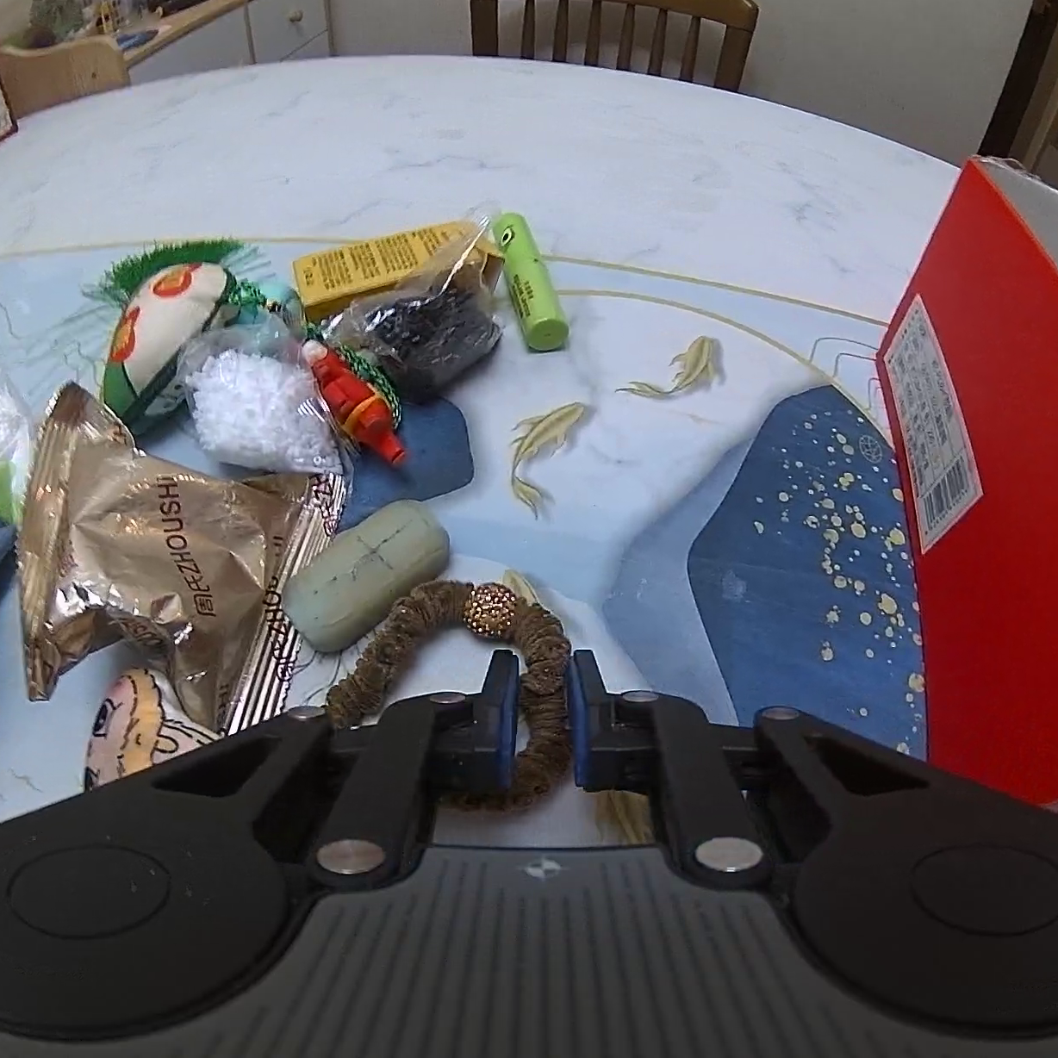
When you look at this picture and think about how far things are from the camera, which would you say is nearer, the green battery or the pale green soap bar? -> The pale green soap bar.
closest to cam between the red box at x=1046, y=489 and the yellow box at x=374, y=265? -> The red box.
Guess how far the gold foil bag is from the lens. Spell it out. -> Fifteen centimetres.
What size is the pale green soap bar along its longest edge? Spell it out. -> Five centimetres.
camera to the brown scrunchie distance pls
Spell it out. -> Eighteen centimetres.
